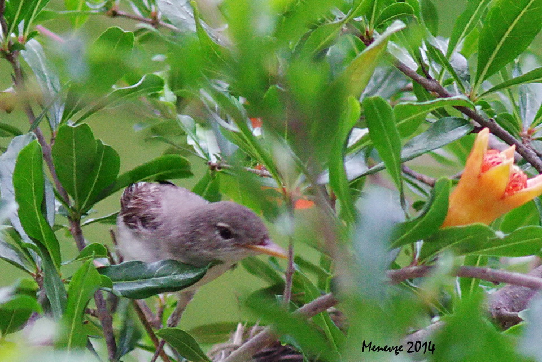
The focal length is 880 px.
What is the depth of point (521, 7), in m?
0.235
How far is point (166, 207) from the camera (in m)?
0.325
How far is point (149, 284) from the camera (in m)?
0.239
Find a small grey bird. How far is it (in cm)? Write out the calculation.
Position in the image: (188, 229)
Opposite edges: (118, 216), (284, 251)
Size in pixels = sqrt((284 - 118)^2 + (251 - 216)^2) = 170 px
True size: about 5.9 cm
Distance from the camera = focal length * true size / size in pixels = 880 * 5.9 / 170 = 30.5 cm
